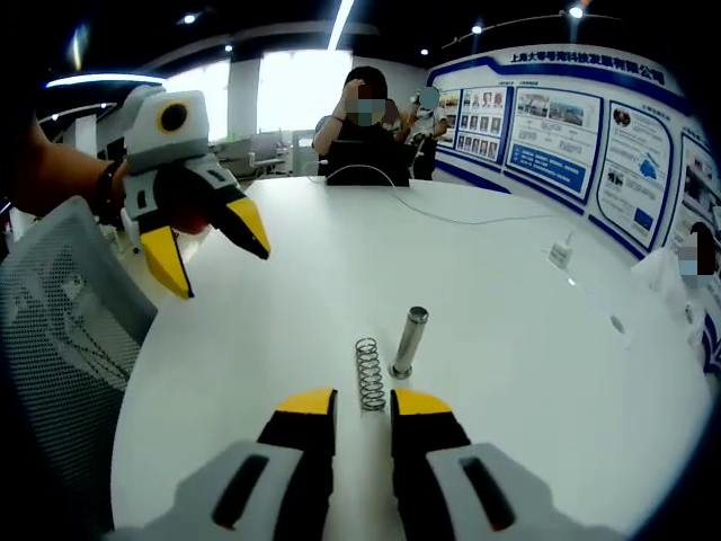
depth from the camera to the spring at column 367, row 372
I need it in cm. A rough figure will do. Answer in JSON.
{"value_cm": 16}
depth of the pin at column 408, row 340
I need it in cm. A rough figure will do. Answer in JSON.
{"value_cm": 13}
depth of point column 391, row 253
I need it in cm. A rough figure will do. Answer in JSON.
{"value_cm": 30}
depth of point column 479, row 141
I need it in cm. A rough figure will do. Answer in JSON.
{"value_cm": 257}
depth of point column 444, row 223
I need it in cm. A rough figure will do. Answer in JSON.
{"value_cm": 41}
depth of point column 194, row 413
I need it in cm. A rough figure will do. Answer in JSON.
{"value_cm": 11}
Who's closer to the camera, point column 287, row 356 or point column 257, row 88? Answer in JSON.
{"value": "point column 287, row 356"}
